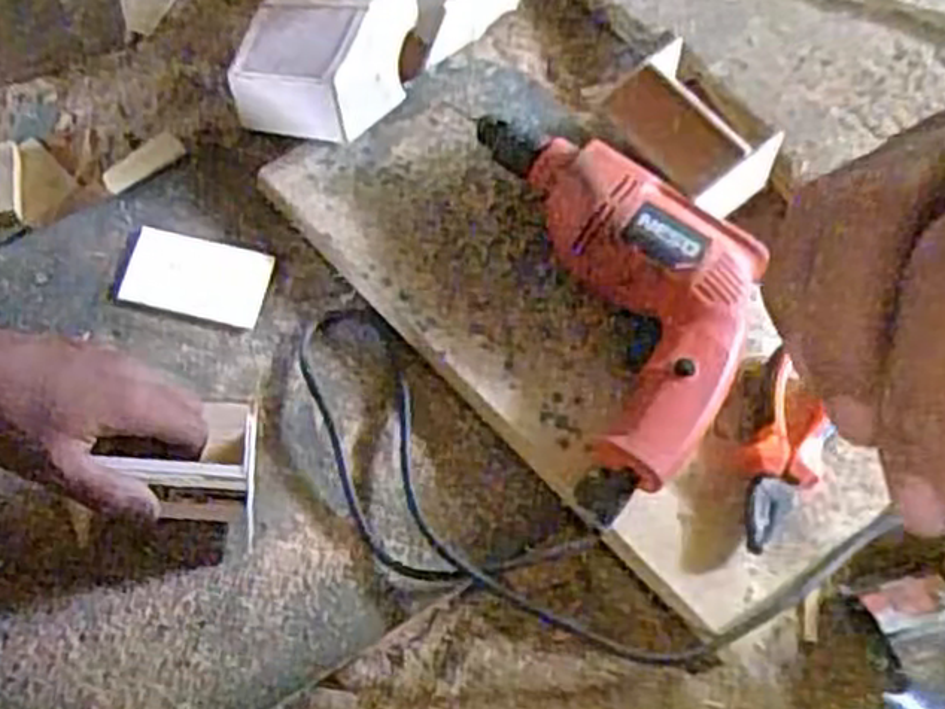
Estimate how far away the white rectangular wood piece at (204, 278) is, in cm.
69.9
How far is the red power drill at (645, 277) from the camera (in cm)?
66.6
